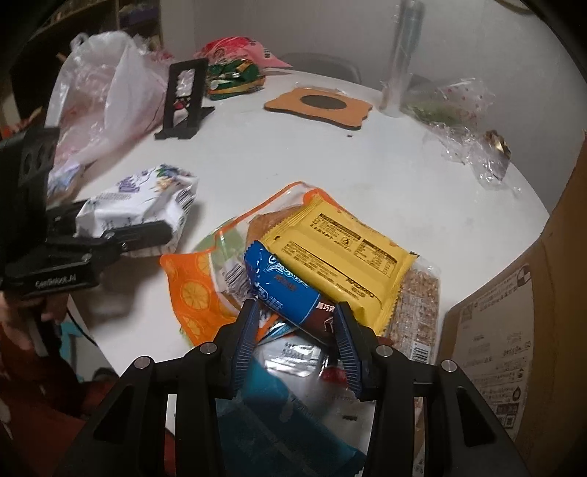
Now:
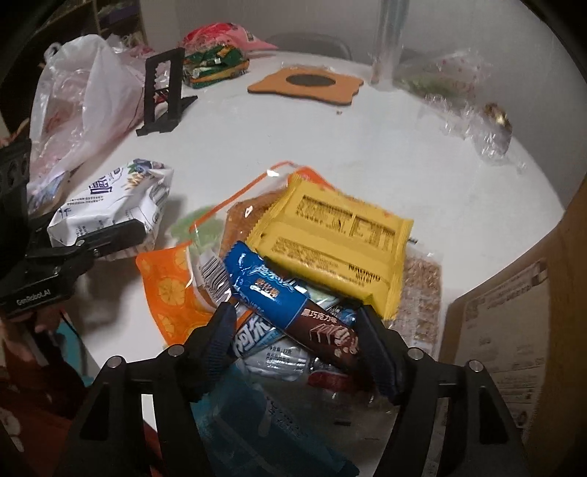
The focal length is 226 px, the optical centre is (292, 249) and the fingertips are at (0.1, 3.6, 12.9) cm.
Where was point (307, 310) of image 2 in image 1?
[321, 304]
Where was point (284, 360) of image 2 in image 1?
[298, 357]
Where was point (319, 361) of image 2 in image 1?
[331, 357]
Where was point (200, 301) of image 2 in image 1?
[225, 305]
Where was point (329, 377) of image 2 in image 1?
[340, 372]
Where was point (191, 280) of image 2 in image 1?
[214, 285]
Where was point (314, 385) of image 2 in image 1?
[326, 380]
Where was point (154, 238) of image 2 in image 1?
[177, 240]
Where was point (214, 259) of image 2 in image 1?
[238, 266]
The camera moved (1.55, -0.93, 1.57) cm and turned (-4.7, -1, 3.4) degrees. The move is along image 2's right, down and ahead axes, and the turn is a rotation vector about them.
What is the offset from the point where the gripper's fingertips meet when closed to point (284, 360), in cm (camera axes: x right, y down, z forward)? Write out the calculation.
Match in image 1: (298, 357)
Lens distortion: small
With the camera's turn undone = (298, 357) rotated by (4.7, 1, -3.4) degrees = (307, 334)
Parallax in y = 334 - 360 = -26 px
Pixels from centre = 334 - 249 = 85 px
Depth = (focal length × move down - pixels from centre × move ahead) / parallax = (226 × (-0.93) - 85 × 1.57) / (-26) = (-210.18 - 133.45) / (-26) = -343.63 / (-26) = 13.2 cm
Right of the camera ≈ -0.5 cm
Down from the camera ≈ 7.1 cm
From the fingertips = (right, down, depth) - fingertips = (-0.5, 7.1, 13.2) - (0.1, 3.6, 12.9) = (-0.6, 3.5, 0.3) cm
Between the fingers? no
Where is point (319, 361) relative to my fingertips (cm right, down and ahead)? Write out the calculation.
Match in image 1: (331, 357)
Lens distortion: small
With the camera's turn undone = (331, 357) rotated by (4.7, 1, -3.4) degrees = (339, 333)
Parallax in y = 333 - 361 = -28 px
Pixels from centre = 333 - 249 = 84 px
Depth = (focal length × move down - pixels from centre × move ahead) / parallax = (226 × (-0.93) - 84 × 1.57) / (-28) = (-210.18 - 131.88) / (-28) = -342.06 / (-28) = 12.2 cm
Right of the camera ≈ 1.6 cm
Down from the camera ≈ 6.6 cm
From the fingertips = (right, down, depth) - fingertips = (1.6, 6.6, 12.2) - (0.1, 3.6, 12.9) = (1.5, 3.0, -0.7) cm
Between the fingers? no
